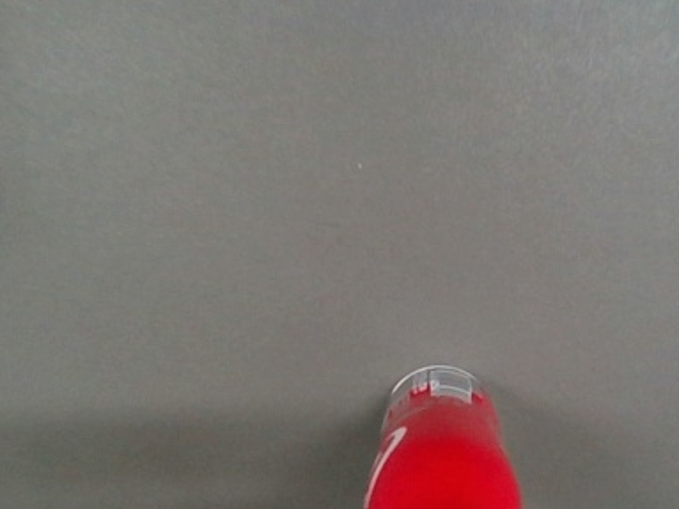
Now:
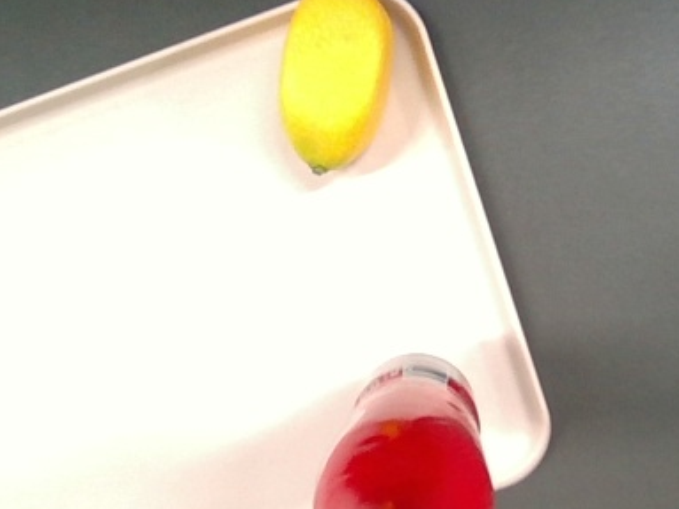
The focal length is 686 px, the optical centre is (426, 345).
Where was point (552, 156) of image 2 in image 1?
out of view
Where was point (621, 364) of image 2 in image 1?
[48, 136]
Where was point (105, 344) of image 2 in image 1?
out of view
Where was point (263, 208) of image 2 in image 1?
out of view
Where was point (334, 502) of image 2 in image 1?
moved
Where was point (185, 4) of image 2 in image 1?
out of view
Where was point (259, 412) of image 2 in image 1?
out of view
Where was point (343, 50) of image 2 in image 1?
out of view
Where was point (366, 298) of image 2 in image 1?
out of view
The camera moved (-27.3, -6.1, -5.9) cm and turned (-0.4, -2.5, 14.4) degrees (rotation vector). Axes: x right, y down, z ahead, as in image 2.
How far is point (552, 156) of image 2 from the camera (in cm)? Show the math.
Match in image 1: out of view, so can't triangulate
Depth ≈ 34.2 cm
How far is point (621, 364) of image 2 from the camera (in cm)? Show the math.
Match in image 1: (48, 136)
Lens distortion: small
Corrected for the turn = (48, 136) rotated by (0.4, 2.5, -14.4) degrees = (46, 231)
Disparity in x = 46 - 621 = -575 px
Pixels from centre = 46 - 426 = -380 px
Depth = (focal length × move right - pixels from centre × move ahead) / disparity = (686 × (-27.3) - (-380) × (-5.9)) / (-575) = (-18727.8 - 2242) / (-575) = -20969.8 / (-575) = 36.5 cm
